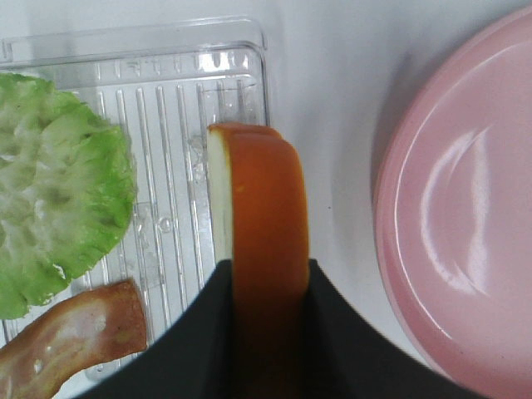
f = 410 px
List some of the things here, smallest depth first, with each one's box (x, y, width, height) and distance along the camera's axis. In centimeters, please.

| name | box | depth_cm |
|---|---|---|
| green lettuce | [0, 73, 135, 246] | 21.7 |
| pink plate | [376, 7, 156, 392] | 21.9 |
| clear plastic tray | [0, 18, 268, 380] | 22.4 |
| brown bacon strip | [0, 280, 146, 119] | 23.7 |

